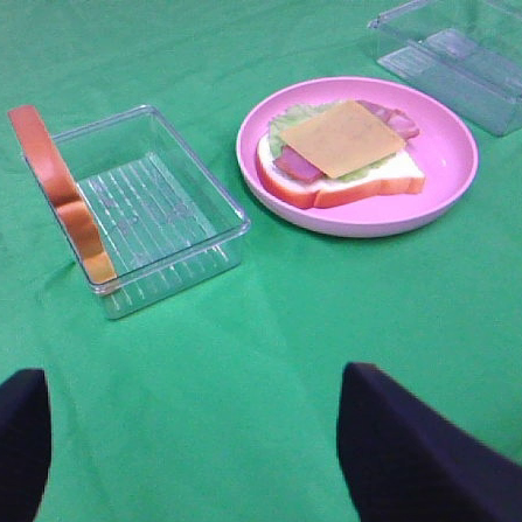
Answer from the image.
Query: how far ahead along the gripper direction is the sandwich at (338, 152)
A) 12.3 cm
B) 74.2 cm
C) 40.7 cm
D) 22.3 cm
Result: C
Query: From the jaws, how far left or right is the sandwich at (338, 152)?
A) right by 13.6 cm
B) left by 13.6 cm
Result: A
